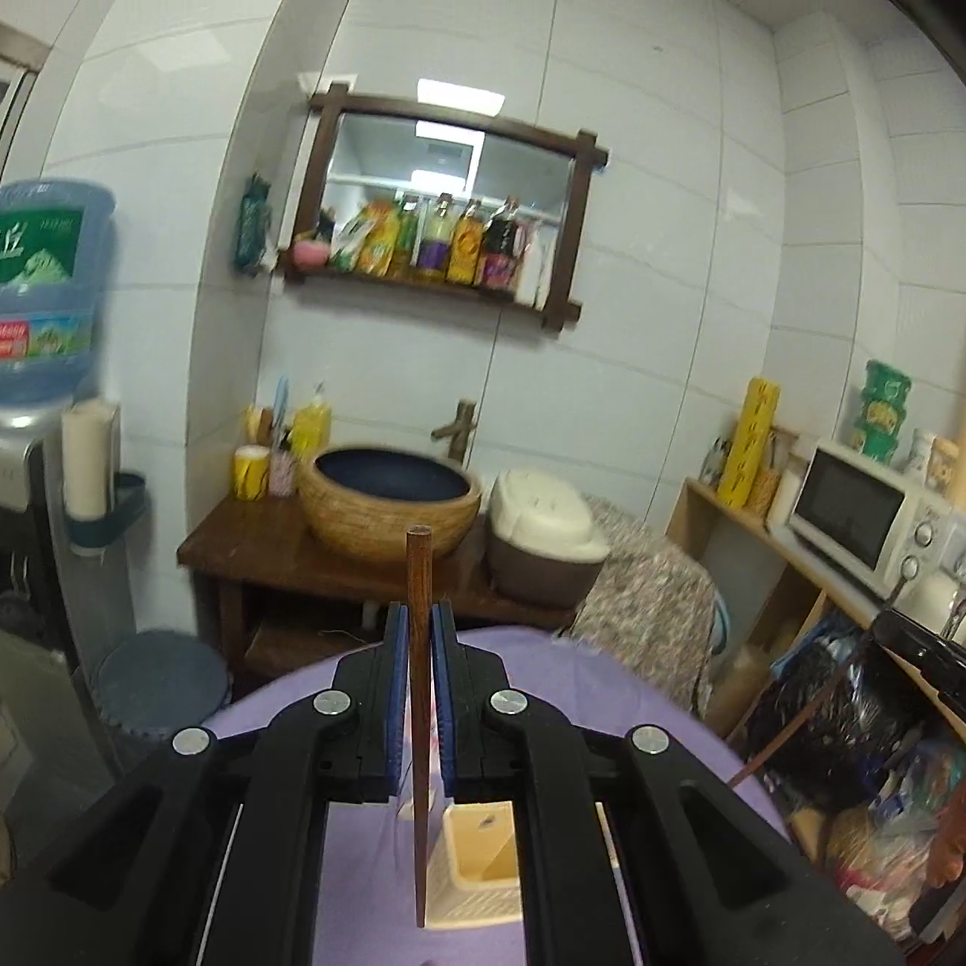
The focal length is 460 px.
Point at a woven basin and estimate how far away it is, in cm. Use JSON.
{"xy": [359, 521], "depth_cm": 80.9}
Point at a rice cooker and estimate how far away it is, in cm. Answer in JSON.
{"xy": [545, 548], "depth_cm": 76.4}
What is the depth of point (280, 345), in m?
1.097
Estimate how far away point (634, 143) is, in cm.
87.8
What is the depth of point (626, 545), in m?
0.932
